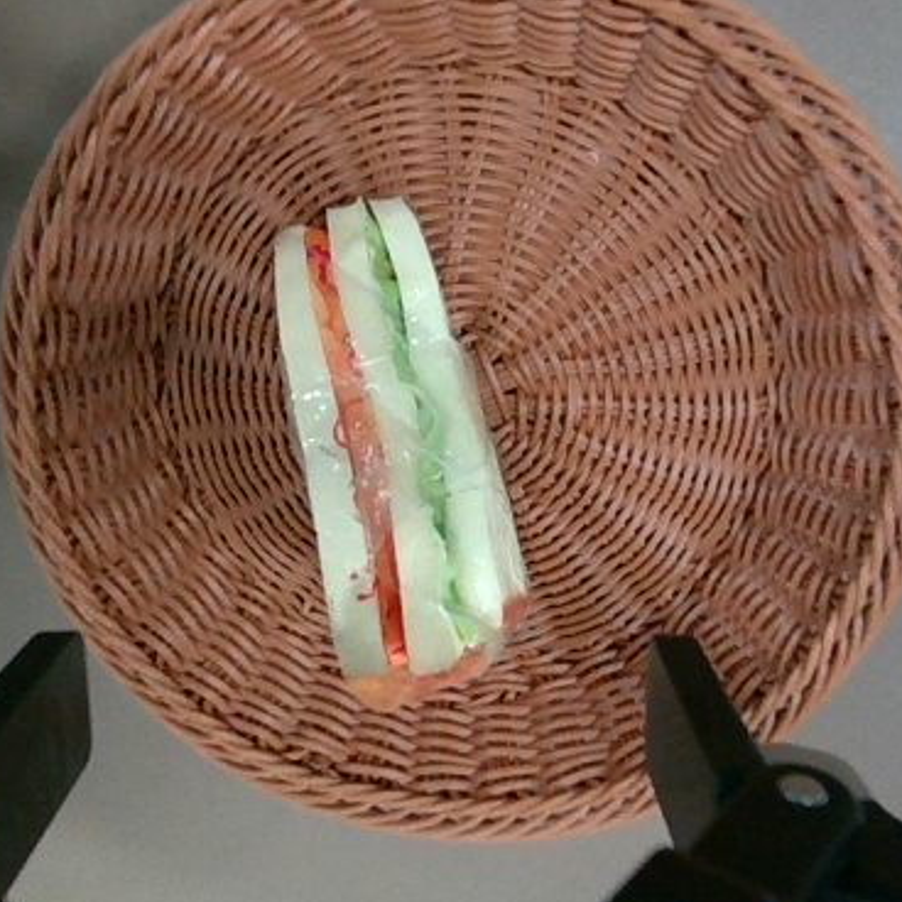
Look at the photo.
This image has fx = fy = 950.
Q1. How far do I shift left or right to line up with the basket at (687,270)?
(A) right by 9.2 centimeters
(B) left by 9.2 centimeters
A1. (A) right by 9.2 centimeters

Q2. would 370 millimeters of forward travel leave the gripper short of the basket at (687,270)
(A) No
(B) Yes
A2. (A) No

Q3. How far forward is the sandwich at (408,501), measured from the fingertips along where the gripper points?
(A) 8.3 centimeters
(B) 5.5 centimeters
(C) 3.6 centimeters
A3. (A) 8.3 centimeters

